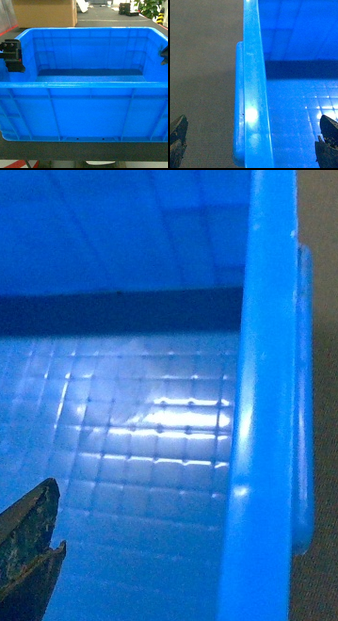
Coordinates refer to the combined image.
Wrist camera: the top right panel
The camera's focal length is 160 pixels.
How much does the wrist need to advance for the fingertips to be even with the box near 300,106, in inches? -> 5.7 in
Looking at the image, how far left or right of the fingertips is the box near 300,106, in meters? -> 0.096 m to the right
